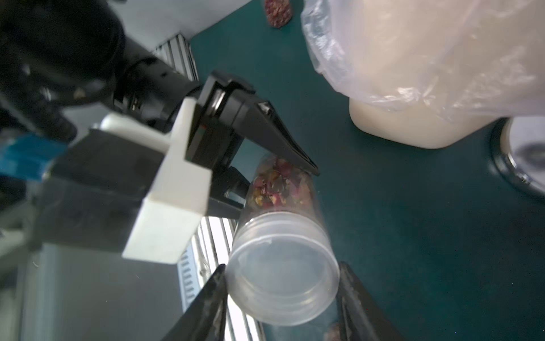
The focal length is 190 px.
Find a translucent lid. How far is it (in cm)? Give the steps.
Pixel: (282, 266)
Opposite edges: (270, 323), (298, 214)
Apparent size = √((298 − 270)² + (323 − 214)²) = 113 px
True size ≈ 5.4 cm
Depth = focal length × true size ÷ apparent size = 190 × 5.4 ÷ 113 = 9.1 cm
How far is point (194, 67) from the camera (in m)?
0.534
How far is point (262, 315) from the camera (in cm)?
9.7
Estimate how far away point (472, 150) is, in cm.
31.9
